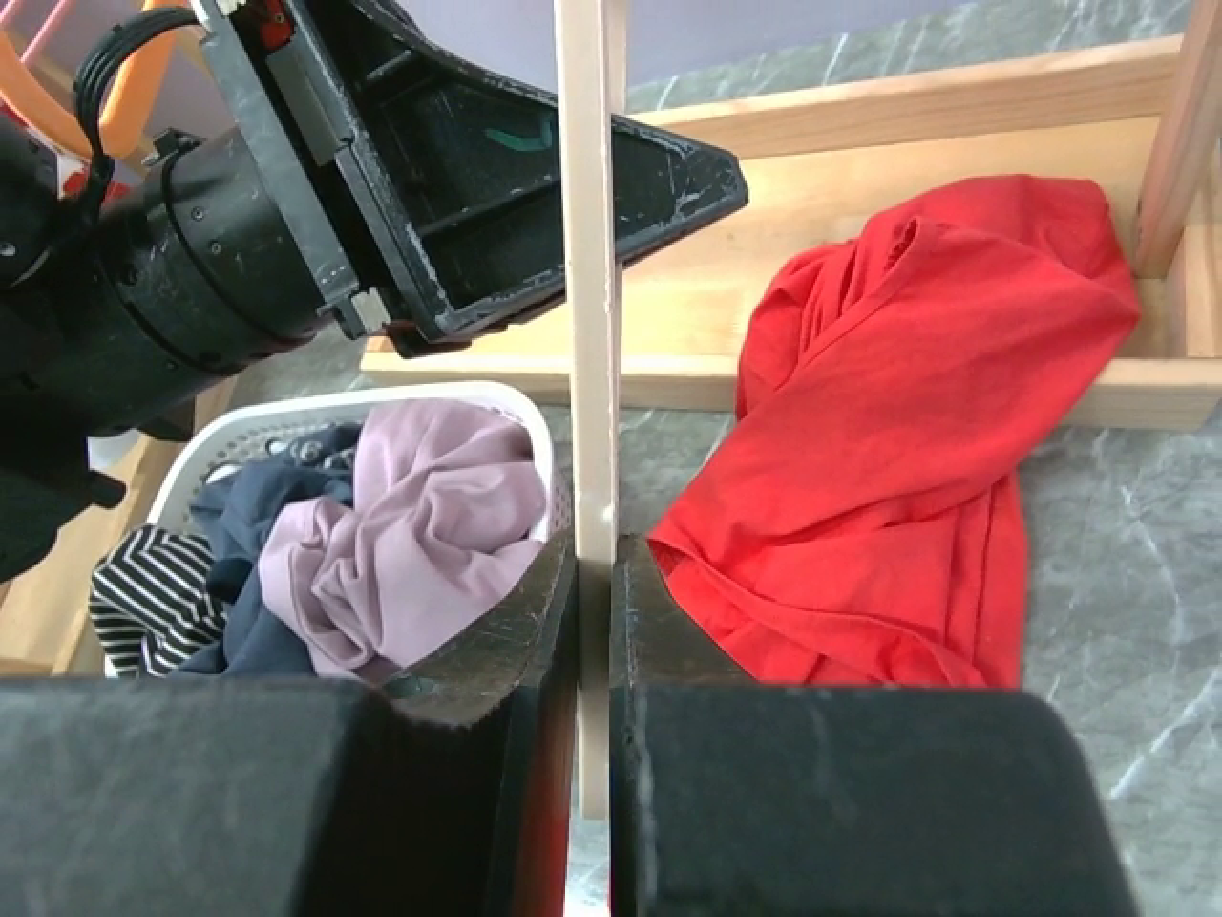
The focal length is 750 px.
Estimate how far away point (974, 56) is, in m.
0.560
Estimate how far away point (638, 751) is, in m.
0.032
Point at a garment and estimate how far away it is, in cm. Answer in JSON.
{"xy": [384, 577], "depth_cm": 39.2}
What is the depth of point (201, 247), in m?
0.189
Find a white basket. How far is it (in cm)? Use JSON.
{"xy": [235, 438], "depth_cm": 60.1}
